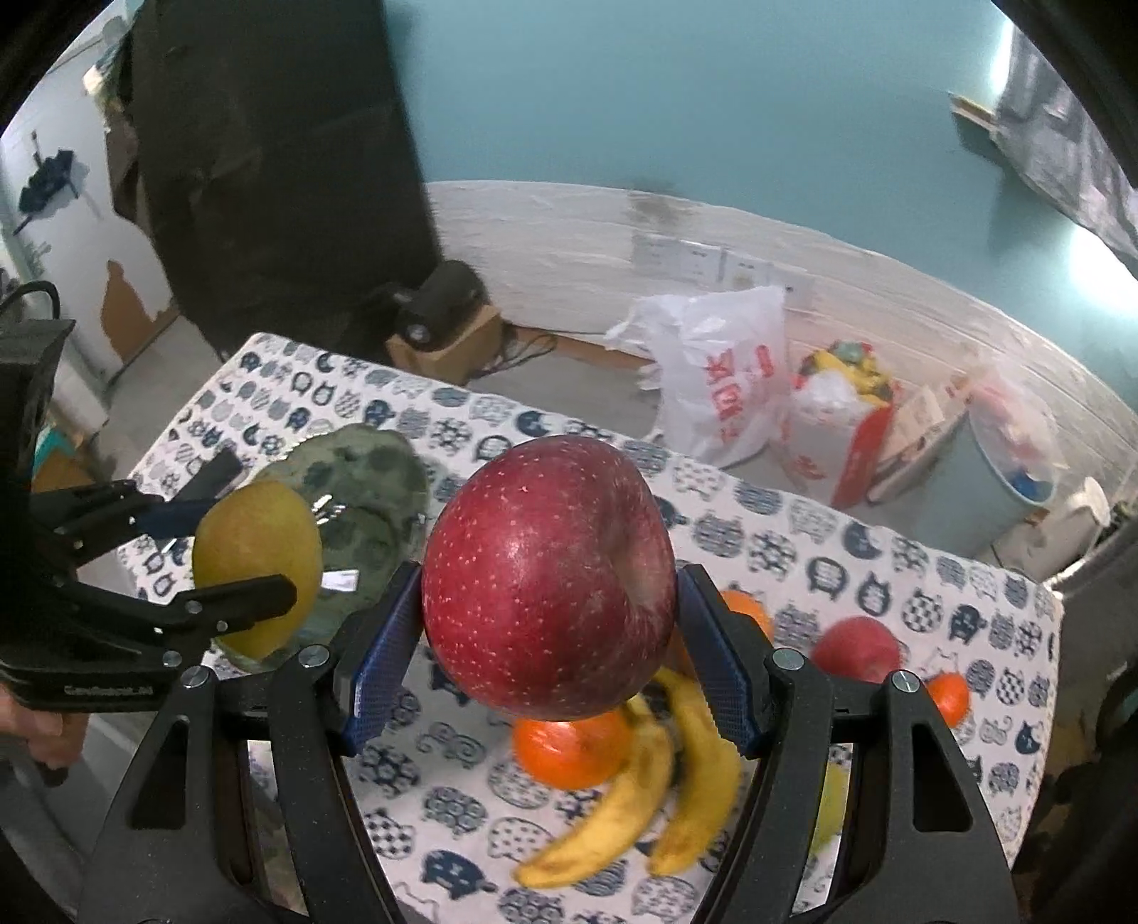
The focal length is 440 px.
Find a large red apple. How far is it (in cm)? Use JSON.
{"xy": [547, 563], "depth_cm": 8.1}
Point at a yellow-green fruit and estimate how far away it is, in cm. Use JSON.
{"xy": [262, 531], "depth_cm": 15.2}
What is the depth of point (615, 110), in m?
0.553
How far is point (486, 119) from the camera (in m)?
0.657
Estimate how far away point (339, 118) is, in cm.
57.0
